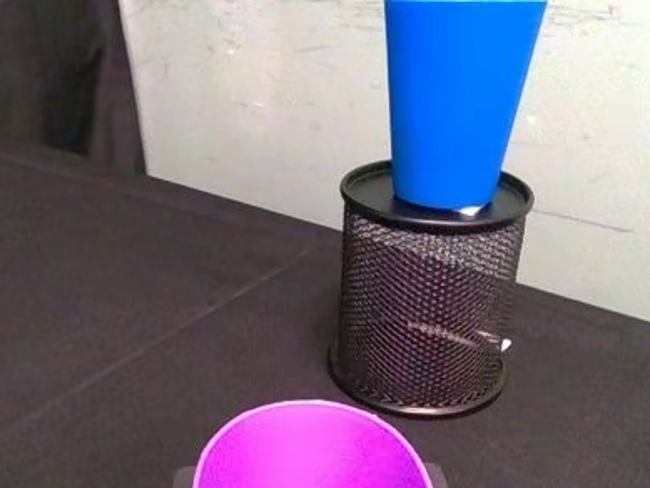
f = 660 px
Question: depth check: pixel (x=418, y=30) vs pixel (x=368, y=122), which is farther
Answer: pixel (x=368, y=122)

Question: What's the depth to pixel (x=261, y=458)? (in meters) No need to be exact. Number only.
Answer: 0.16

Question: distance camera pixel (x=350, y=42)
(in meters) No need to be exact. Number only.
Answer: 0.77

